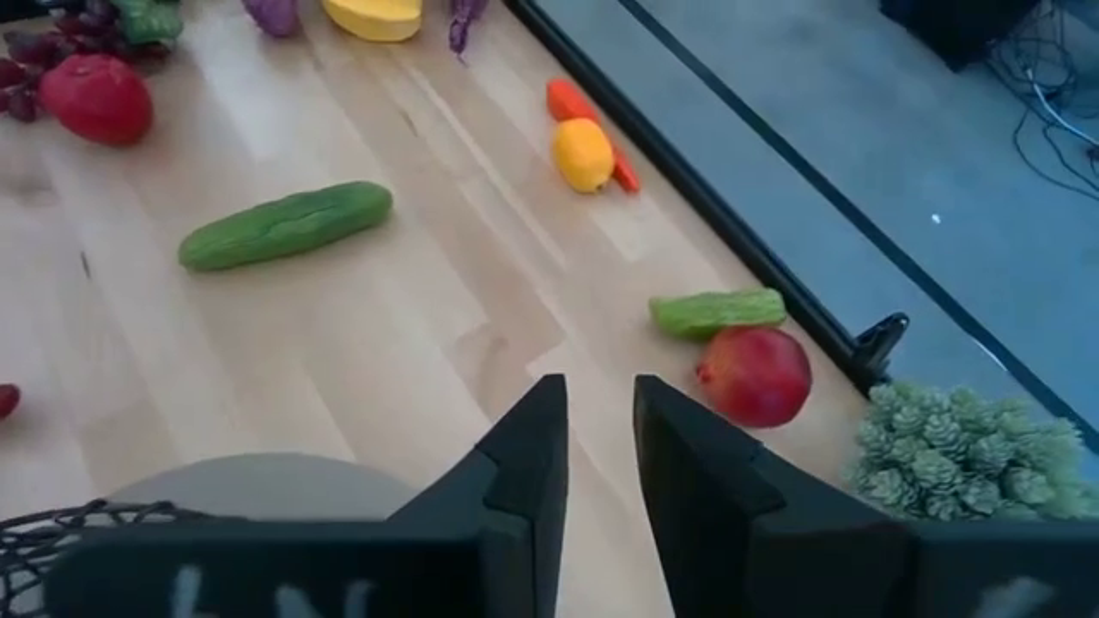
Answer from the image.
With y pointing up, when moving the mouse from the cucumber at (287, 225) to the red apple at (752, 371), is the vertical offset positive or negative? Answer: negative
Going left to right through the image, is the red apple the first of the red apple and the cucumber you would count? Answer: no
If I drag the cucumber straight toward the red apple, which way does it move in the image, left or right? Answer: right
